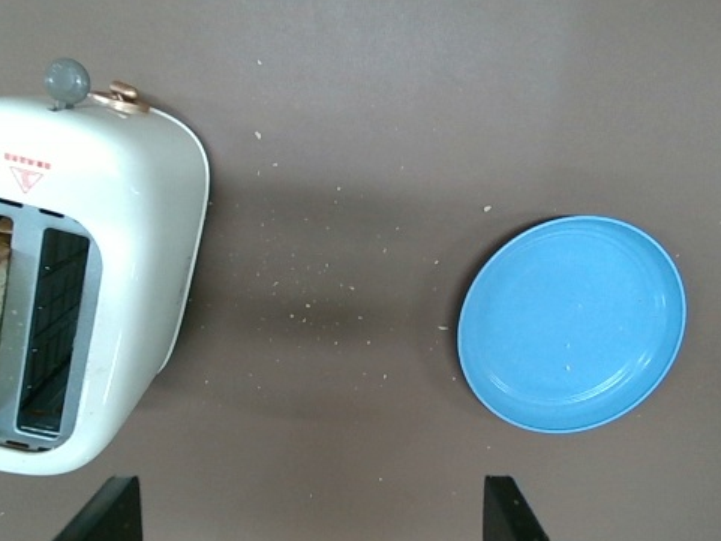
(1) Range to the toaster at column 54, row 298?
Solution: 14.1in
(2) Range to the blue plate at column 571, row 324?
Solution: 20.3in
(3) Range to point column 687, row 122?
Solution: 18.9in
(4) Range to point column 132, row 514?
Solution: 5.7in
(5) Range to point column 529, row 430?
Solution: 21.7in
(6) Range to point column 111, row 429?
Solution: 14.0in
